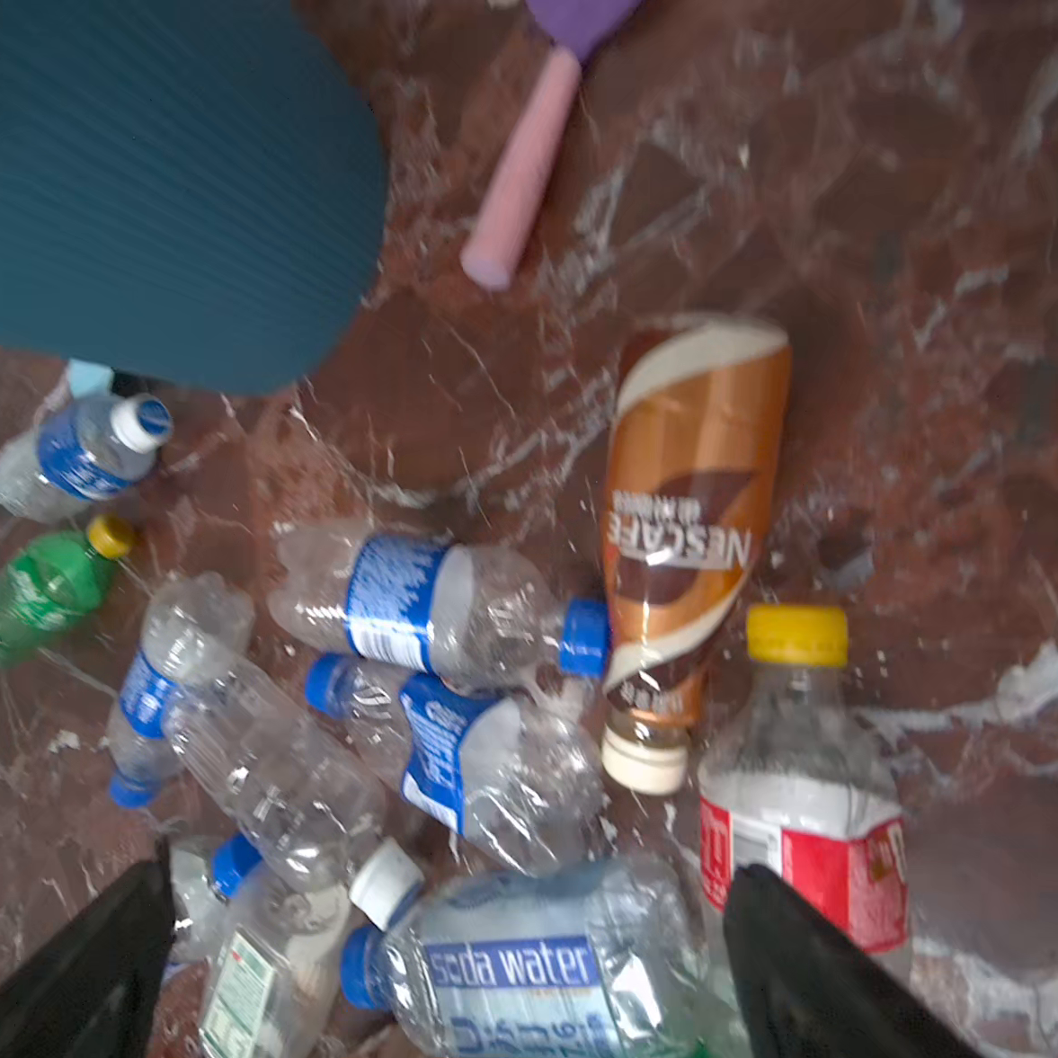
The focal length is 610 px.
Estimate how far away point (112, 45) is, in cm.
20.7
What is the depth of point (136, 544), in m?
0.467
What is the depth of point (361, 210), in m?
0.333
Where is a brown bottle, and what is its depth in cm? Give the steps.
Position in the image: (706, 372)
Opposite edges: (651, 794), (712, 316)
Span in the image = sqrt((712 - 651)**2 + (794 - 316)**2) = 482 px
True span ~ 16.3 cm
Distance = focal length * true span / span in the image = 610 * 16.3 / 482 = 20.6 cm
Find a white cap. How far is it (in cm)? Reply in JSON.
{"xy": [387, 878], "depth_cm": 28.3}
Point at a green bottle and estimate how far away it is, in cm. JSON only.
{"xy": [46, 590], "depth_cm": 44.5}
